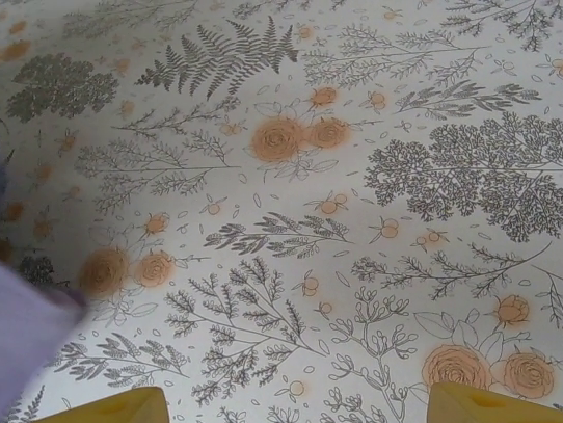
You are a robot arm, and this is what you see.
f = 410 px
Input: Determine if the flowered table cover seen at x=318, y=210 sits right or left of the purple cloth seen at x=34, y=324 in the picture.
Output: Right
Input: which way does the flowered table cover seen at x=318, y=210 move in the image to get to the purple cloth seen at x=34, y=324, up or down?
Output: Down
